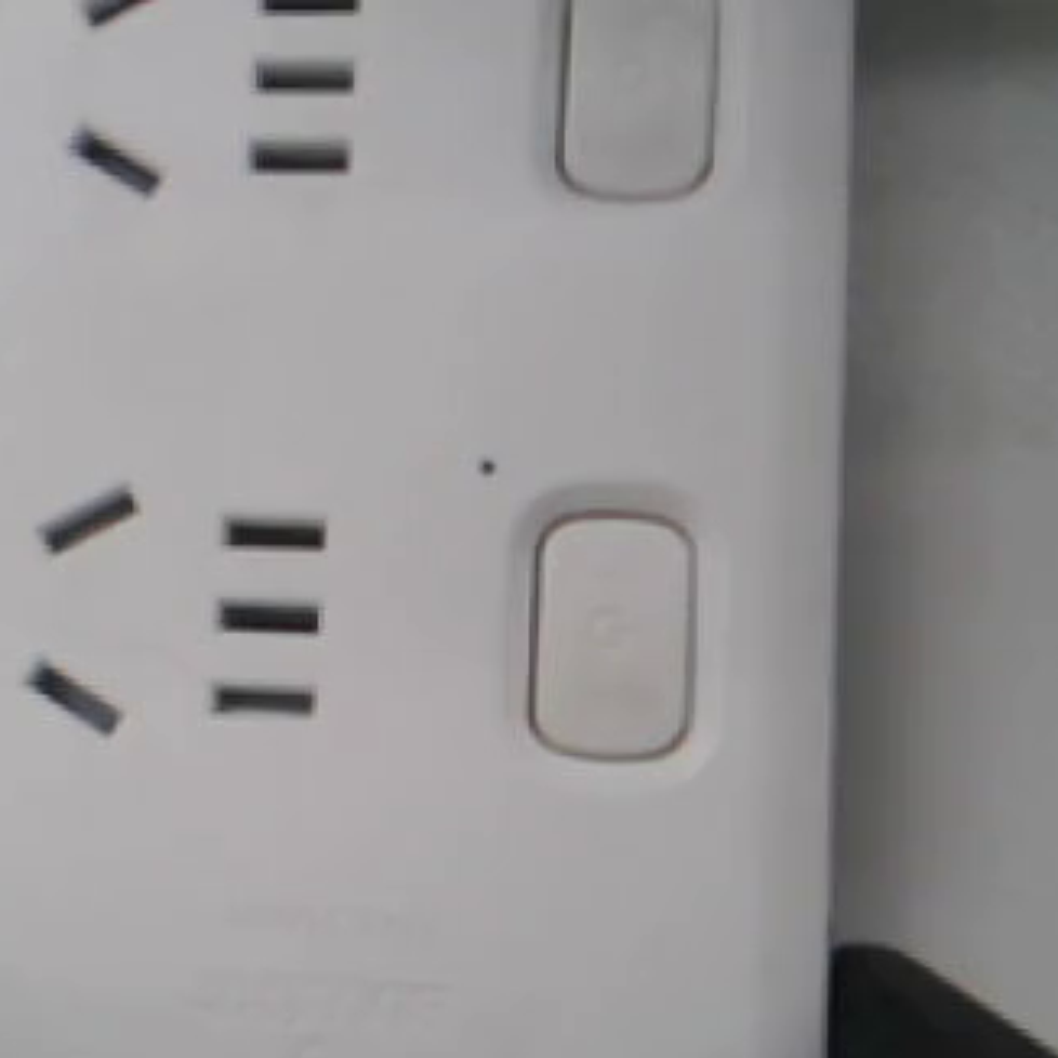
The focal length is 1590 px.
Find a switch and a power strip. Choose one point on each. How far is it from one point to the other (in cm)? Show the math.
Switch: pixel (611, 569), depth: about 11.4 cm
Power strip: pixel (345, 959), depth: about 11.1 cm
Gap in the image plane: about 3.3 cm
Depth gap = 11.4 - 11.1 = 0.3 cm
Straight-line distance = sqrt(gap in the image plane^2 + depth gap^2) = sqrt(3.3^2 + 0.3^2) = 3.3 cm
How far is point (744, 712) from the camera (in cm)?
11.1
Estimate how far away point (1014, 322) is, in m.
0.141
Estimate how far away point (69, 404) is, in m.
0.121
